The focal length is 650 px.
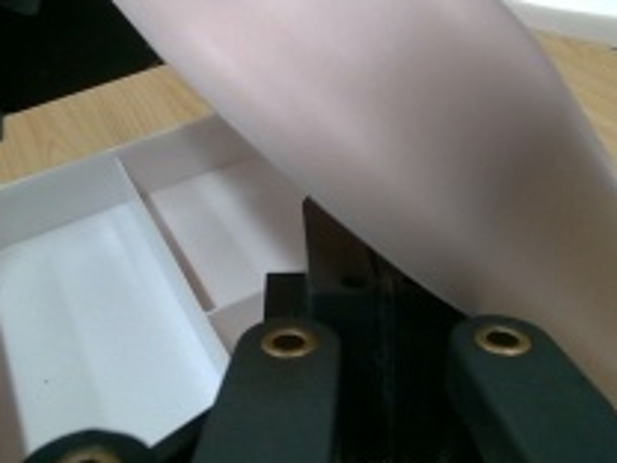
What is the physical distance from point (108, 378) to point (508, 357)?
182 millimetres

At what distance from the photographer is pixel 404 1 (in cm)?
6.6

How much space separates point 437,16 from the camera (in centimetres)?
6.6

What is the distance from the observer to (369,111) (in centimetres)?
6.8

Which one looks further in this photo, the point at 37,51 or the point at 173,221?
the point at 37,51

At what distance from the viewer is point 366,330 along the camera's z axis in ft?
0.267

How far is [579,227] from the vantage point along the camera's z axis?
78mm

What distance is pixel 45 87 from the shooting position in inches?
49.59

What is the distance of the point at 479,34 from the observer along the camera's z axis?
0.217ft

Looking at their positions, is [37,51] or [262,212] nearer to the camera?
[262,212]

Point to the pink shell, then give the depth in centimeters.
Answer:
(375, 87), 6.7 centimeters

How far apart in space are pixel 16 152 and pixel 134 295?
32.9 centimetres

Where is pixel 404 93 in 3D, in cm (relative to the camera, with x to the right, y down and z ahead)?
(1.0, -1.5, 6.7)

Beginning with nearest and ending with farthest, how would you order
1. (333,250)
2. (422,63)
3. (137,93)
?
(422,63), (333,250), (137,93)

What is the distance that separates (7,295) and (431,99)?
0.233 meters

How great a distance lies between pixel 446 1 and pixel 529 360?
0.126 feet

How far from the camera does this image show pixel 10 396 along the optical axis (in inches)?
8.69

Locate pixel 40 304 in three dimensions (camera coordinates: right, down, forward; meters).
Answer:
(-0.104, 0.028, 0.251)
